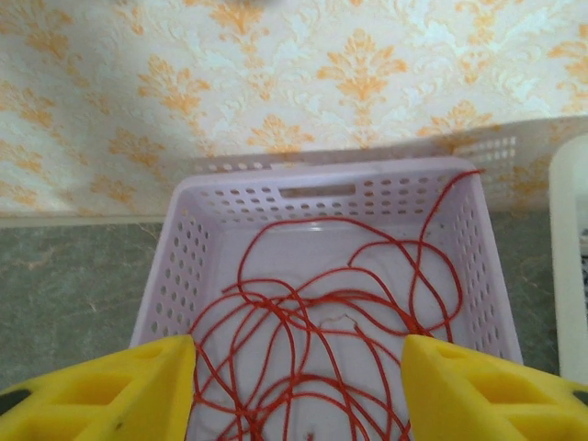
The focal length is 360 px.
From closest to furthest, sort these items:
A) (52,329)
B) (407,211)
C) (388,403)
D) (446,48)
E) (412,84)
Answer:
1. (446,48)
2. (412,84)
3. (388,403)
4. (407,211)
5. (52,329)

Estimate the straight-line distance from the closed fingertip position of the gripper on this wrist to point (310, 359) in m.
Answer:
0.222

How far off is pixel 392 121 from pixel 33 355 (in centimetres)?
41.3

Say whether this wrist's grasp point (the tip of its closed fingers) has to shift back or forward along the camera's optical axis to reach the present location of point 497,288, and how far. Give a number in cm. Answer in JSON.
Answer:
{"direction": "forward", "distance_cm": 13.2}

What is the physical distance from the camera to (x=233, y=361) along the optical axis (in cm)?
31.3

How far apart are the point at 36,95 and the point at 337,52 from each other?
9.82 inches

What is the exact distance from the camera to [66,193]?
42.5cm

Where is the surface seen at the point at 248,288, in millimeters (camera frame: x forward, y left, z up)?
(344, 47, -67)

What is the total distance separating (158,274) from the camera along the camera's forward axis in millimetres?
284

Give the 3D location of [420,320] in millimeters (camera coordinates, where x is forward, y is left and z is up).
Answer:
(298, -102, -86)

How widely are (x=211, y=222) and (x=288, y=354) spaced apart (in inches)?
5.79

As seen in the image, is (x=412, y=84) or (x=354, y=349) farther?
(x=354, y=349)

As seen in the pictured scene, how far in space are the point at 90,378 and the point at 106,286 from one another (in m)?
0.360

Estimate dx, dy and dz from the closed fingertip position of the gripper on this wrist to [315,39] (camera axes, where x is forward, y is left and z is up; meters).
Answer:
(0.132, -0.011, 0.148)

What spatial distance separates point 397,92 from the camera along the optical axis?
0.830 ft

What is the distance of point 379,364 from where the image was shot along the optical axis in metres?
0.285

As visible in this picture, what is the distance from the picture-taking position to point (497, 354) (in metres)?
0.225

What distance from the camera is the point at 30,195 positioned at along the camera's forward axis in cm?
44.0

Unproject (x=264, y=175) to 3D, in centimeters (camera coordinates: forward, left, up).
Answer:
(31.1, 2.9, 3.6)

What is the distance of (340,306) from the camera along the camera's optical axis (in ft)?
1.040

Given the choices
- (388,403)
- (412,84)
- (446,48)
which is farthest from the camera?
(388,403)

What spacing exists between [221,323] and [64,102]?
0.233 meters

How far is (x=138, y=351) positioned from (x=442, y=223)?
295 millimetres

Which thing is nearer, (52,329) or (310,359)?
(310,359)

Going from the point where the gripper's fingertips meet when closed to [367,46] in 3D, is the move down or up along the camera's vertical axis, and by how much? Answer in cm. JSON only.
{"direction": "up", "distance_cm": 14.3}

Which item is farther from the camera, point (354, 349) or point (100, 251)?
point (100, 251)

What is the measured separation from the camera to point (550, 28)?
20.3cm
